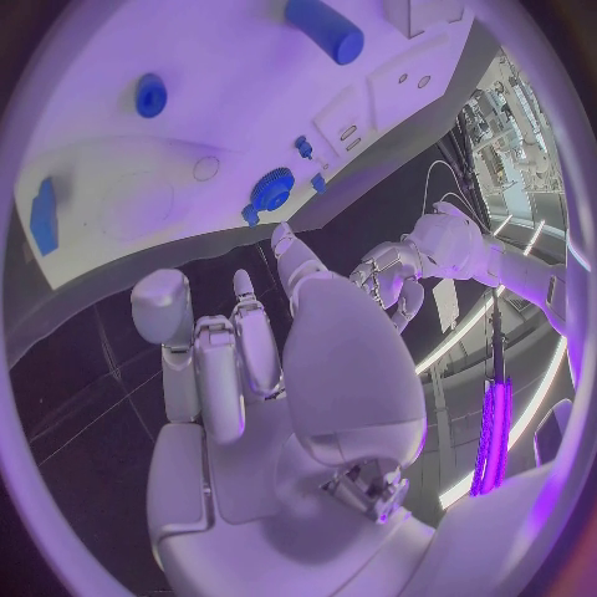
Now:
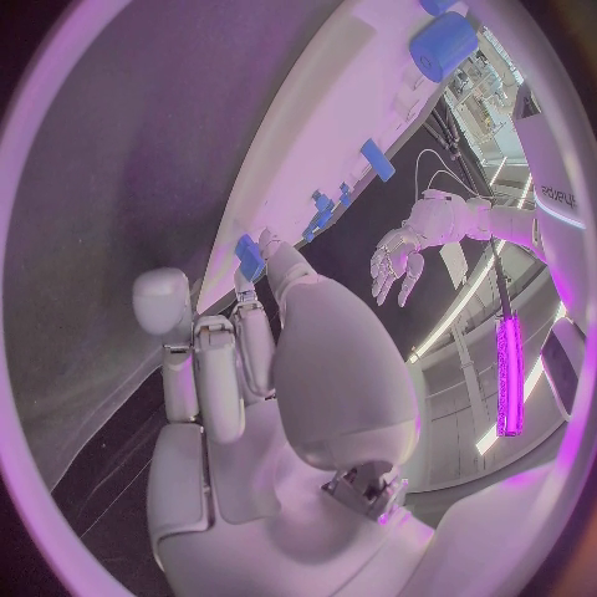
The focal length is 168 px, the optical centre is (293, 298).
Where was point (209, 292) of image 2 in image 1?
[52, 260]
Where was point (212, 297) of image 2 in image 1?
[65, 268]
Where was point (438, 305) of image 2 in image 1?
[421, 345]
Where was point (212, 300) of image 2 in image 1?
[69, 272]
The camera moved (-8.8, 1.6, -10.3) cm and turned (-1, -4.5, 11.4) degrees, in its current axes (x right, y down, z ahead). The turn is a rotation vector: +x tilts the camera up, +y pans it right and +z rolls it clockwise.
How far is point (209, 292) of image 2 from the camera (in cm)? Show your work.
Same point in image 1: (52, 260)
Lens distortion: too large to triangulate
Estimated depth: about 15.7 cm
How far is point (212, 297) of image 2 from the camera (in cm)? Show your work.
Same point in image 1: (65, 268)
Lens distortion: too large to triangulate
Estimated depth: about 17.3 cm
